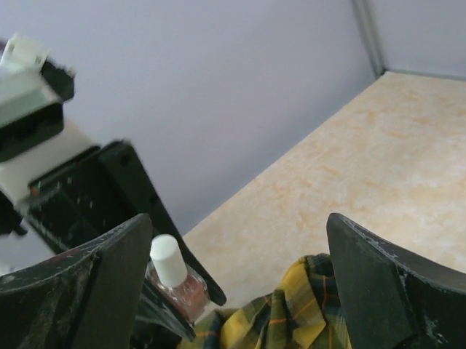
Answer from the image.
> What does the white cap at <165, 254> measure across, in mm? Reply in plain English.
For the white cap at <165, 254>, the width is 16mm.
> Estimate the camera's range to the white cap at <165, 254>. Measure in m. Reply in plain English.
The white cap at <165, 254> is at a depth of 0.166m.
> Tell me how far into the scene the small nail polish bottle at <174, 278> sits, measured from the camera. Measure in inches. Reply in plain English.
From the viewpoint of this photo, the small nail polish bottle at <174, 278> is 7.0in away.
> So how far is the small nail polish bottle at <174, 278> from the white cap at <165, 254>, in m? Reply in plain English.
Straight-line distance, the small nail polish bottle at <174, 278> to the white cap at <165, 254>: 0.021m.
